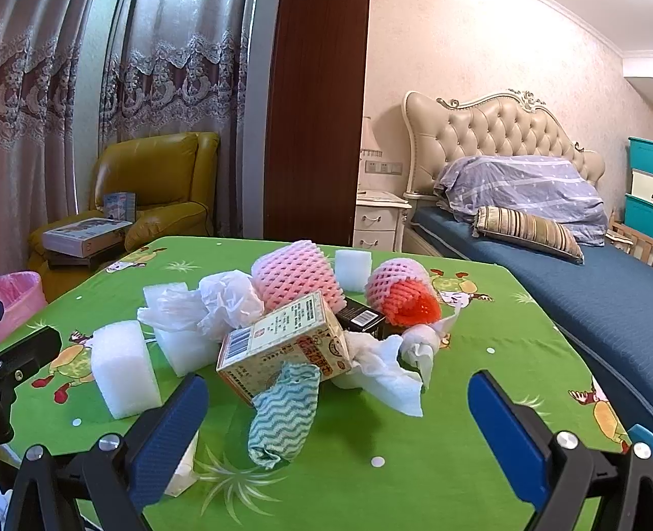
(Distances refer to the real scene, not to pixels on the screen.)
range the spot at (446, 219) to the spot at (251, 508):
1.74 metres
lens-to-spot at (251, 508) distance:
0.16 metres
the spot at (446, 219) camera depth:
1.68 metres
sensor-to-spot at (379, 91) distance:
1.87 metres
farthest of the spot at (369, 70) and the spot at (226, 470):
the spot at (369, 70)
